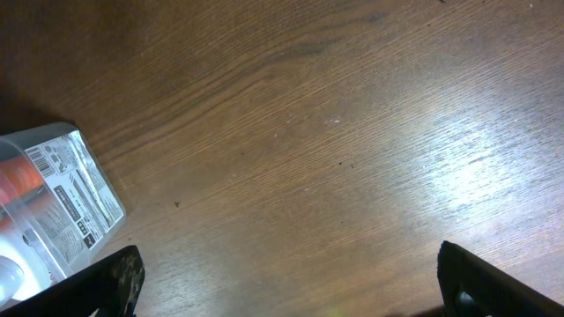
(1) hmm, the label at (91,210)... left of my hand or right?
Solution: Left.
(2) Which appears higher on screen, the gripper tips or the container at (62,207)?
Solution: The container at (62,207).
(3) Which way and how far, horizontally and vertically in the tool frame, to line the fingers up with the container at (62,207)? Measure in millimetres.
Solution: 160 millimeters left, then 49 millimeters down.
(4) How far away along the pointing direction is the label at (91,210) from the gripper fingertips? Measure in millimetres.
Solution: 120 millimeters.
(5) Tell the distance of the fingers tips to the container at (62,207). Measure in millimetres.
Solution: 196 millimeters.
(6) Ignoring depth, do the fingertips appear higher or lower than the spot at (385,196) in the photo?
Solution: Lower.
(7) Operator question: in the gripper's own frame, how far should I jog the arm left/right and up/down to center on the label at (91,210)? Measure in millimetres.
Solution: 154 millimeters left, then 65 millimeters down.
